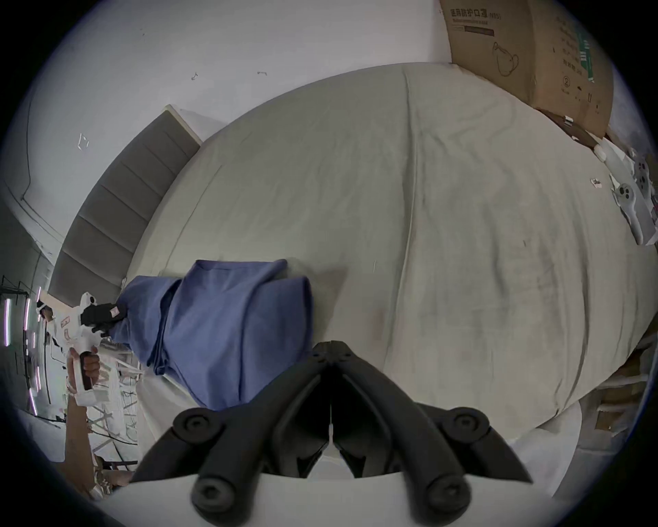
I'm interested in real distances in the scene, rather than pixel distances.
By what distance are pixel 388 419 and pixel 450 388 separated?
0.108 meters

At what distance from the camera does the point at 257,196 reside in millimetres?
299

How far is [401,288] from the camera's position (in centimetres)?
16.0

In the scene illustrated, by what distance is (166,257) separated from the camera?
1.163ft

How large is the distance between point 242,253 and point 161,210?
685 millimetres

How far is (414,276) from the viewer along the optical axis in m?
0.160

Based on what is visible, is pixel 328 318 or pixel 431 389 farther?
pixel 328 318

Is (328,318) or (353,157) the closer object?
(328,318)

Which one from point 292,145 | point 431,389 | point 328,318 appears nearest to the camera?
point 431,389

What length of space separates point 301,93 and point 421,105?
56.0 centimetres

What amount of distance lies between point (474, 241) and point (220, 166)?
23.94 inches

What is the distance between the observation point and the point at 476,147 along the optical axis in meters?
0.197

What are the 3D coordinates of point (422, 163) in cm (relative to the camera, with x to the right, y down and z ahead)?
(12.2, -13.1, 21.3)

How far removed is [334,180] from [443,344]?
0.230 m

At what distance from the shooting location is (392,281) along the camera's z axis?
0.542 ft

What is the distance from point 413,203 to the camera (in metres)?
0.192

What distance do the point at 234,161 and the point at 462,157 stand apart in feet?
1.651

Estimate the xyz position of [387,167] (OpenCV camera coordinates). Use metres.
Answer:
(0.077, -0.127, 0.229)

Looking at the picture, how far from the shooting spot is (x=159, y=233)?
17.97 inches

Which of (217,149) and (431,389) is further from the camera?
(217,149)

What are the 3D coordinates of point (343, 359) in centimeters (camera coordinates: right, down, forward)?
(0.7, 4.4, 8.3)

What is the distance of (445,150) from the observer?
0.211 metres

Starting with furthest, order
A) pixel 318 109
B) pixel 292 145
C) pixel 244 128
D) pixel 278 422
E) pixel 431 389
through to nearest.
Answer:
pixel 244 128, pixel 318 109, pixel 292 145, pixel 431 389, pixel 278 422
